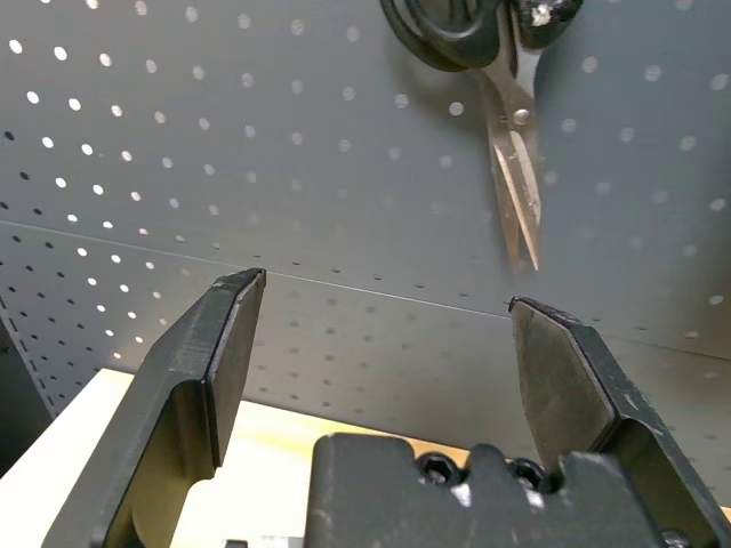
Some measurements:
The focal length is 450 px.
> Report the depth value at point 248,199. A rough figure will do. Reply in plain English.
0.24 m.
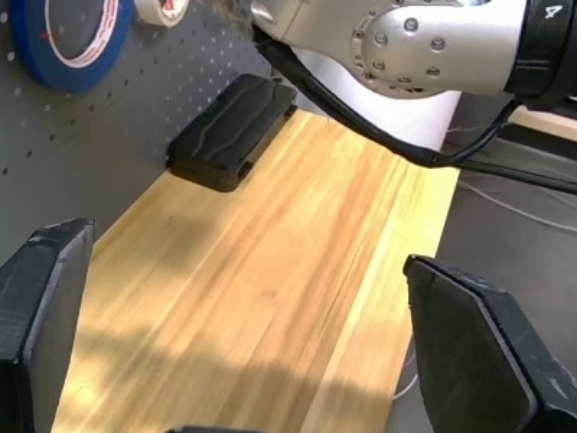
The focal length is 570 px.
> Report the depth value at point 87,158. A rough figure will do. Reply in plain English.
0.43 m.
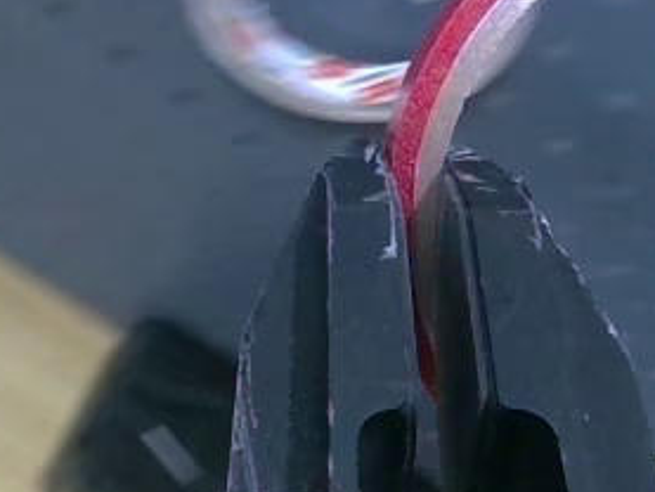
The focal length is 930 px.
> Report the depth value at point 296,69. A rough figure will do. Reply in plain English.
0.27 m.
